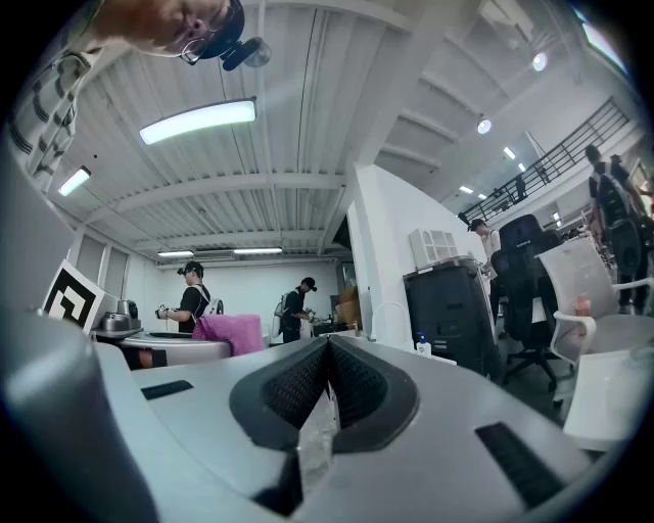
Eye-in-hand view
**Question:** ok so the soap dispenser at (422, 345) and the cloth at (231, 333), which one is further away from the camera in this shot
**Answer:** The soap dispenser.

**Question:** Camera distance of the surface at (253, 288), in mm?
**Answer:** 4042 millimetres.

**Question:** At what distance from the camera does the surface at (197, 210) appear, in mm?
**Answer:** 2288 millimetres.

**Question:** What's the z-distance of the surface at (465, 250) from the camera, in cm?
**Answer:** 276.2 centimetres.

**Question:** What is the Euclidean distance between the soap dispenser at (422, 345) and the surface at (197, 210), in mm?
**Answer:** 3554 millimetres.

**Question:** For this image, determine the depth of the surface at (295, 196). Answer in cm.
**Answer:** 246.9 centimetres.

